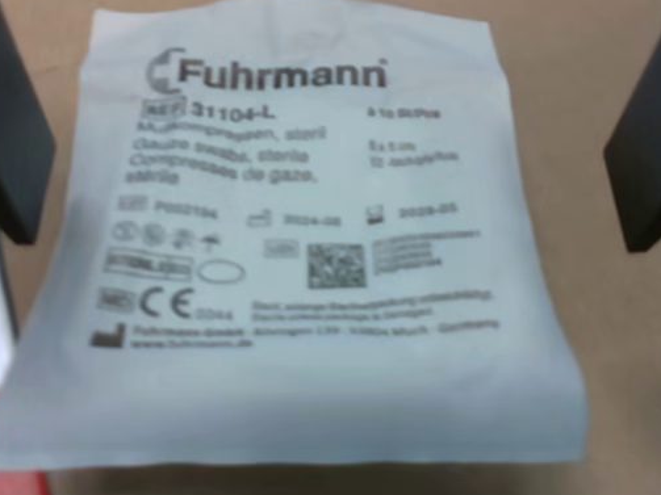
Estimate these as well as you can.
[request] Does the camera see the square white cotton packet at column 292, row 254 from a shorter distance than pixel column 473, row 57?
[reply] yep
